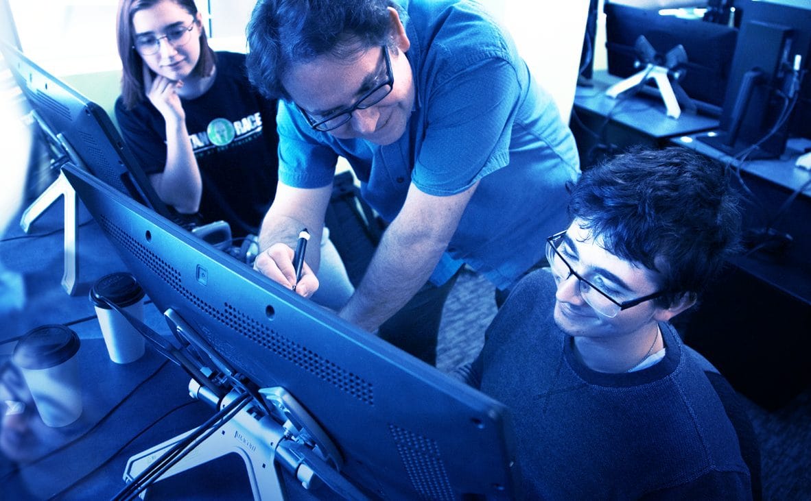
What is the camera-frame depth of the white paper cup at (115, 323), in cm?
108.7
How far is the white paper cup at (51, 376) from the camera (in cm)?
95.1
